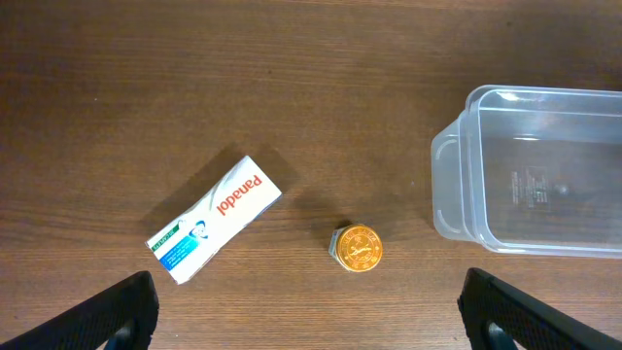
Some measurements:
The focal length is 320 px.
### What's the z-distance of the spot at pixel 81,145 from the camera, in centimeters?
Estimated at 32.2 cm.

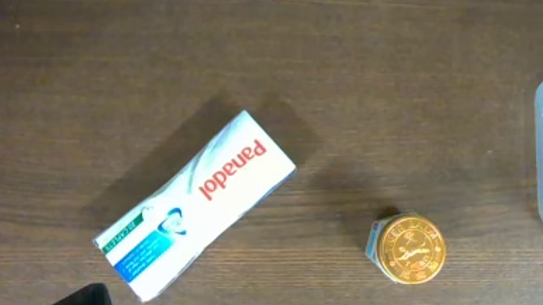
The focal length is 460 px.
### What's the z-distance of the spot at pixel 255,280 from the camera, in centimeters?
Estimated at 30.9 cm.

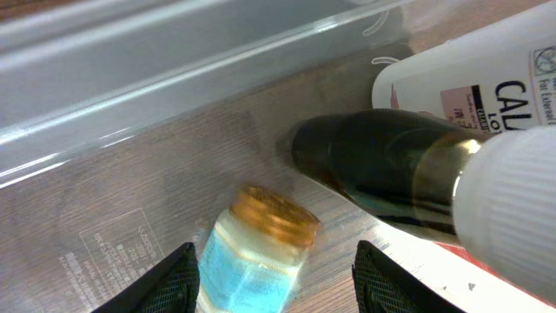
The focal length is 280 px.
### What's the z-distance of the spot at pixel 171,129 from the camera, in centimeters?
Estimated at 13.4 cm.

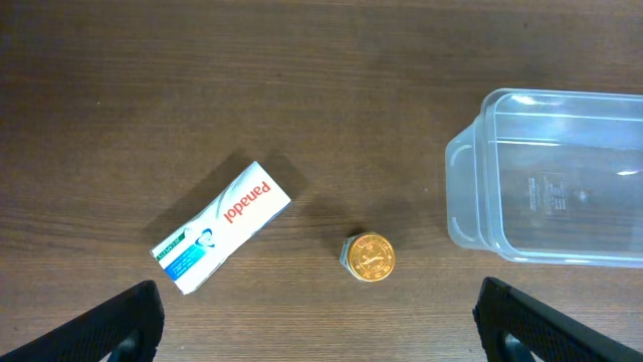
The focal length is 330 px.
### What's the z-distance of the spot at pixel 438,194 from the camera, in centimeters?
Estimated at 33.7 cm.

